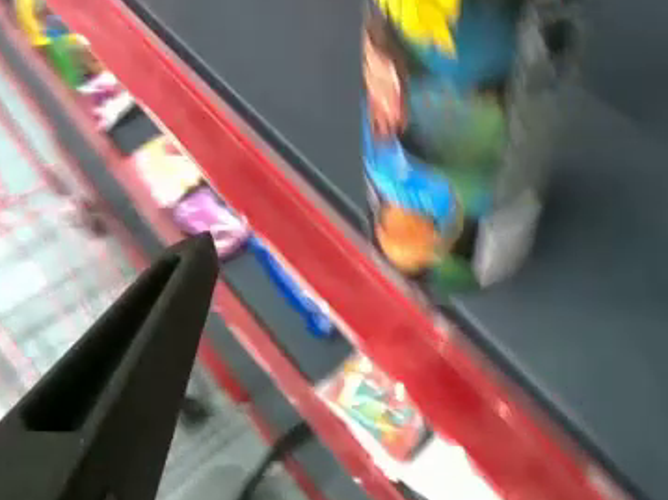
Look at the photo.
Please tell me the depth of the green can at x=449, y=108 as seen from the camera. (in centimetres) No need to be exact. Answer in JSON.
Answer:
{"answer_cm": 17}
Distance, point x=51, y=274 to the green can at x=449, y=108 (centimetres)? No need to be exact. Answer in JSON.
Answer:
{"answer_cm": 131}
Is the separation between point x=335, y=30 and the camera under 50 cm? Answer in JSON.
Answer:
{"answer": true}
